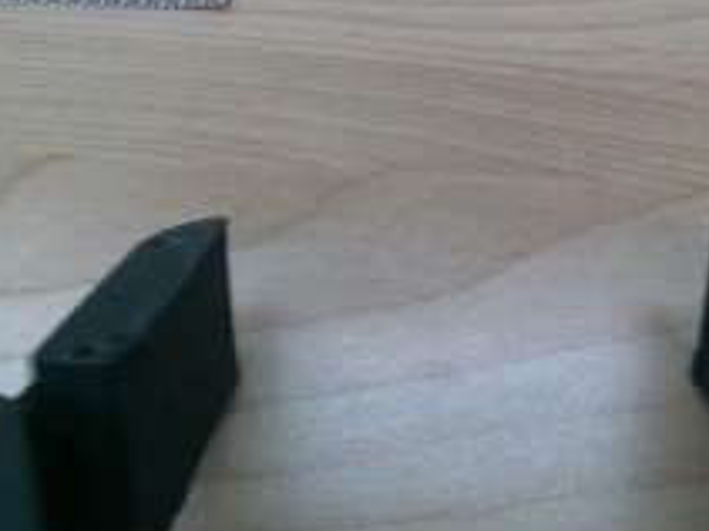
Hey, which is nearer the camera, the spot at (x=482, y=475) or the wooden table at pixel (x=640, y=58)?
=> spot at (x=482, y=475)
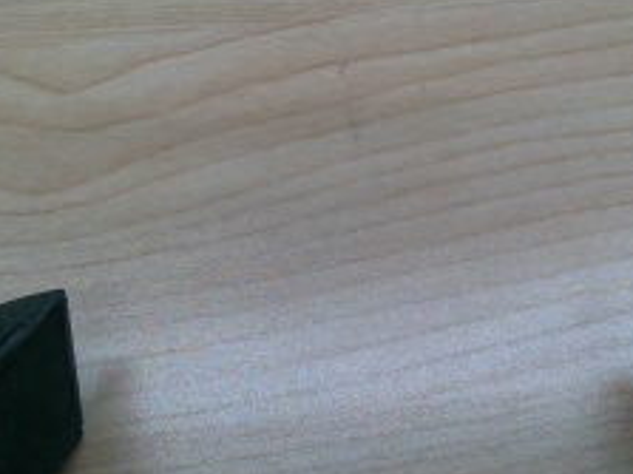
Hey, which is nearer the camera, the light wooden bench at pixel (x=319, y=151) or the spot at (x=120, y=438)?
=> spot at (x=120, y=438)
